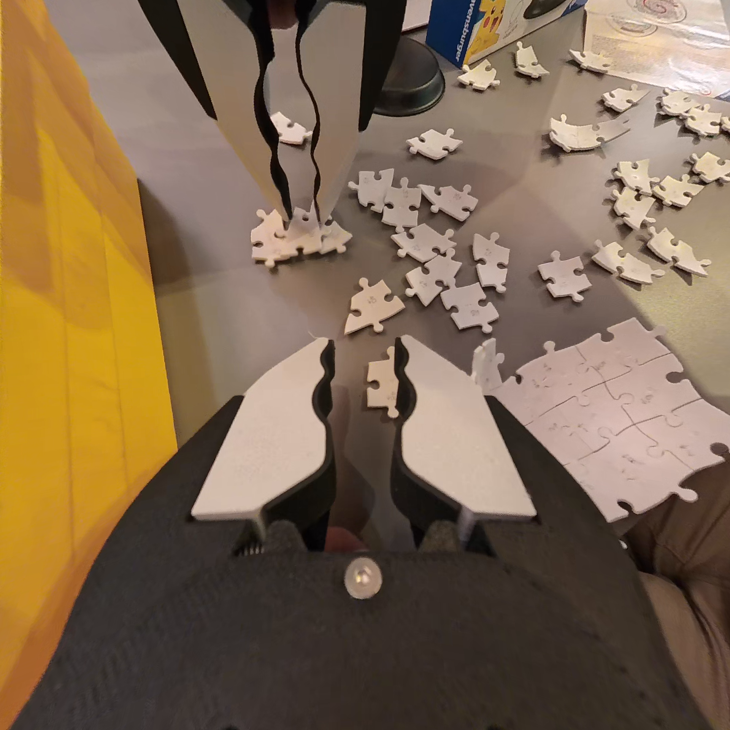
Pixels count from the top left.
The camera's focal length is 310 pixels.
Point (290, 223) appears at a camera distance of 20.0 cm.
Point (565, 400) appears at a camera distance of 17.0 cm.
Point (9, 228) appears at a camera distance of 7.6 cm.
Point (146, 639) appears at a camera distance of 4.3 cm.
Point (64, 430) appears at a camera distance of 7.7 cm.
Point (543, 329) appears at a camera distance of 18.9 cm.
